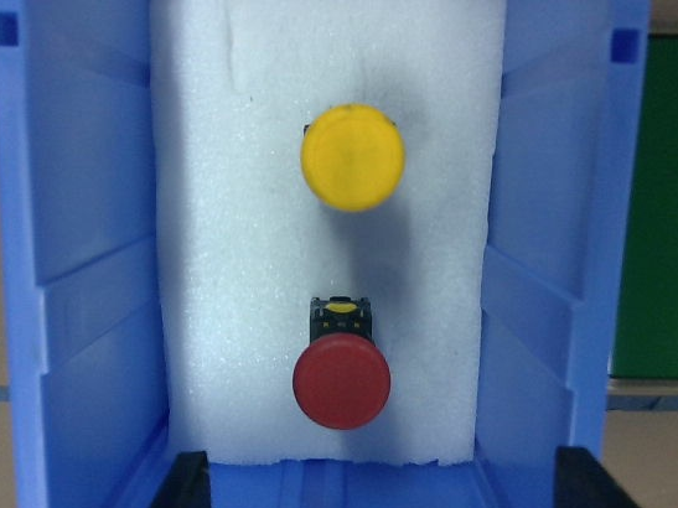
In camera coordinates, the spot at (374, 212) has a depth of 27.3 cm.
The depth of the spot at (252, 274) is 27.8 cm.
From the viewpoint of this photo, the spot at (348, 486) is 28.7 cm away.
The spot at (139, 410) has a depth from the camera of 26.5 cm.
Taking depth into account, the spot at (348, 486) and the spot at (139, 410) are 10.9 cm apart.
